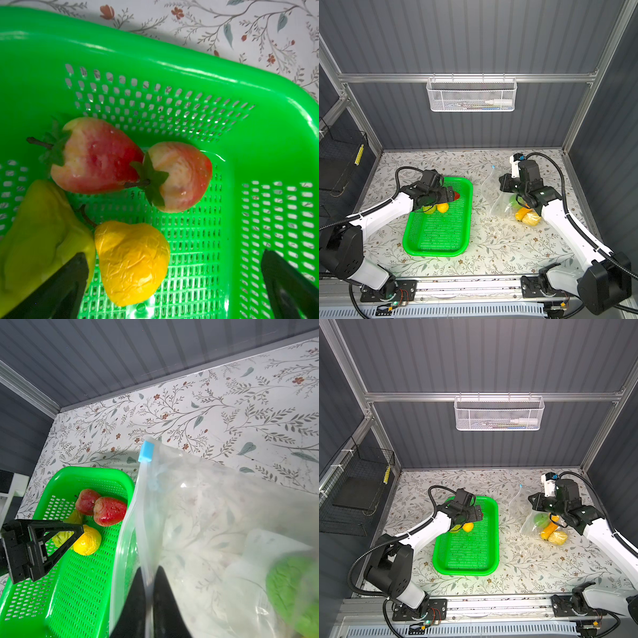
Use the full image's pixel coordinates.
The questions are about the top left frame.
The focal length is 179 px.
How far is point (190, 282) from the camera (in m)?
0.190
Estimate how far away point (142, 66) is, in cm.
10.3
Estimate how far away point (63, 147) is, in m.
0.126
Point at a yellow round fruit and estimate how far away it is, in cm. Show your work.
Position in the image: (132, 262)
Edges: (99, 267), (170, 254)
Apparent span = √((170 − 99)² + (267 − 254)²) = 72 px
True span ≈ 5.3 cm
Distance = focal length × true span ÷ apparent span = 179 × 5.3 ÷ 72 = 13.2 cm
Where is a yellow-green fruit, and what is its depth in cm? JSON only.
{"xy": [30, 242], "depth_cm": 11.0}
